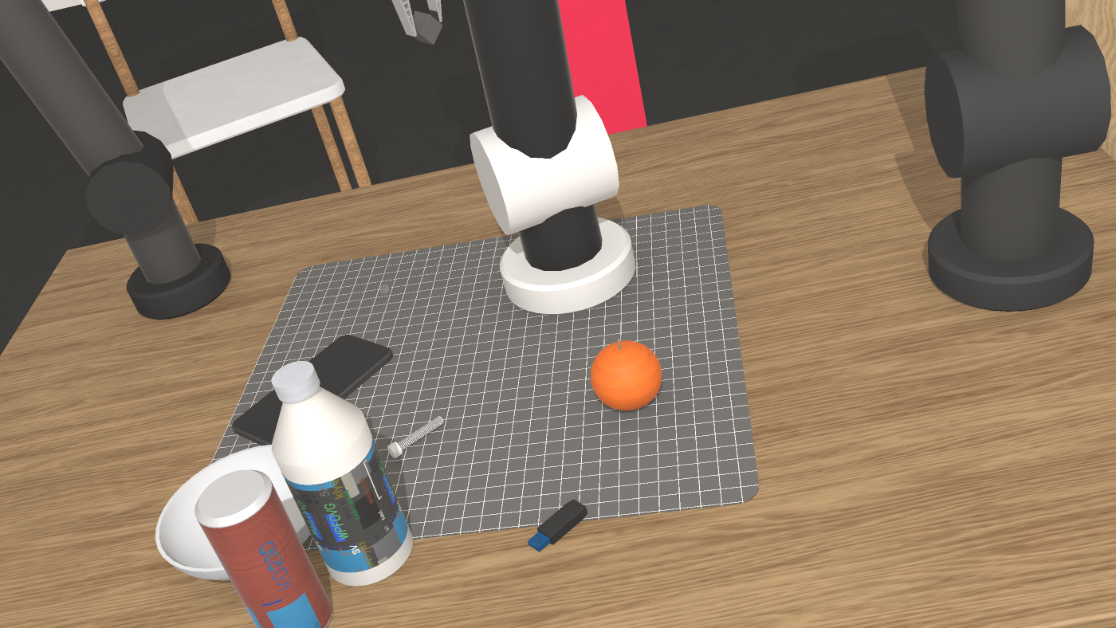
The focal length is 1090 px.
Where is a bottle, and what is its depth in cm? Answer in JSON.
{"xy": [338, 480], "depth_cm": 76.4}
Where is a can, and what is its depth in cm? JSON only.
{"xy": [261, 551], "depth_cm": 73.0}
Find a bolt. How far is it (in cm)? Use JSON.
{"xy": [414, 437], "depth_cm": 94.0}
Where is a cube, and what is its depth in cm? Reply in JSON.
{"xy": [426, 27], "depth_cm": 140.6}
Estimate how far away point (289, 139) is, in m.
3.30
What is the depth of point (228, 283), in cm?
124.7
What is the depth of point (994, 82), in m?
0.84
